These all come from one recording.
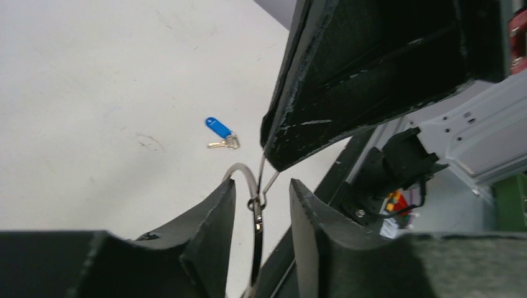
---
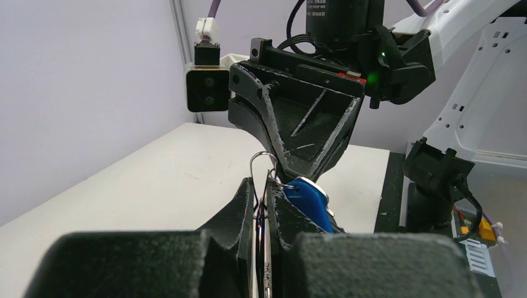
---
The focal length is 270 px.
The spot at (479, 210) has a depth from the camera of 42.0 centimetres.
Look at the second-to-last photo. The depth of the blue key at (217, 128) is 43.7 centimetres.
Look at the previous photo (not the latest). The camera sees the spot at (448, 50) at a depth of 9.3 centimetres.
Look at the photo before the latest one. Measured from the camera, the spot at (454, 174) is 67.0 centimetres away.
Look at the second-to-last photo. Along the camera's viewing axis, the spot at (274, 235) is 38.3 centimetres out.
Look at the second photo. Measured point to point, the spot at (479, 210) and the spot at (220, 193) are 47.1 centimetres apart.
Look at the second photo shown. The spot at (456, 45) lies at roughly 27.9 centimetres from the camera.
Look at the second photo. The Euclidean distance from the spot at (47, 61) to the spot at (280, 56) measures 63.0 centimetres.
